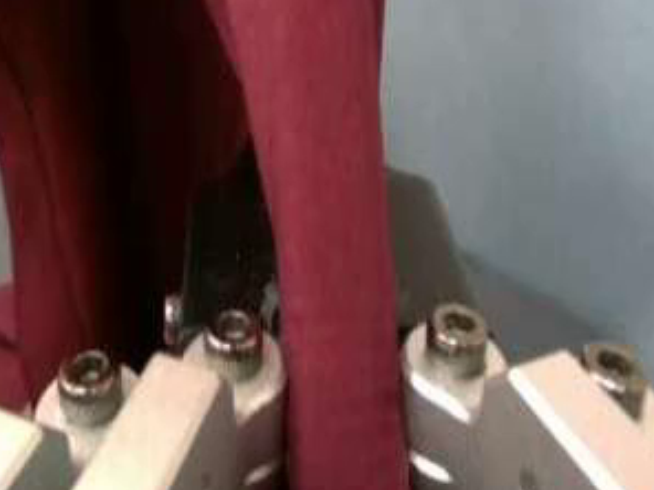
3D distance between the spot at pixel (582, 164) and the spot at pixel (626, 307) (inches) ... 4.8
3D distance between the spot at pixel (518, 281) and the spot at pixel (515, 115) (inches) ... 5.9
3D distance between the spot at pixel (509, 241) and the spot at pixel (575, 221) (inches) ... 2.8
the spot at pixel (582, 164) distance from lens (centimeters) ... 64.8
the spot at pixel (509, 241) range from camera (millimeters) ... 734
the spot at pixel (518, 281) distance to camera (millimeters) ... 751
